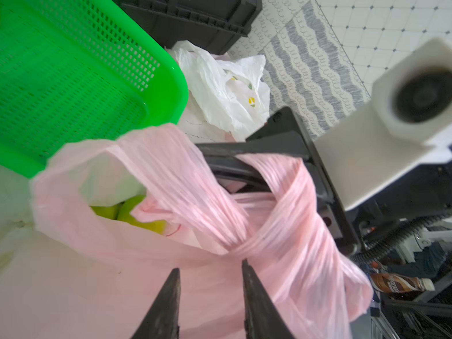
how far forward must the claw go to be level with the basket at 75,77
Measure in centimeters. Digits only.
28
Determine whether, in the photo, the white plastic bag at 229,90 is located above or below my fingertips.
Above
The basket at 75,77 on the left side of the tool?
Yes
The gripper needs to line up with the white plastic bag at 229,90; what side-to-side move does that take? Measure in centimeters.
right by 4
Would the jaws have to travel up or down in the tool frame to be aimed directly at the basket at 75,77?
up
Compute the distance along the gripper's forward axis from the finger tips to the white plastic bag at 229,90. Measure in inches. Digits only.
16
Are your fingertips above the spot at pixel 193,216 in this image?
No
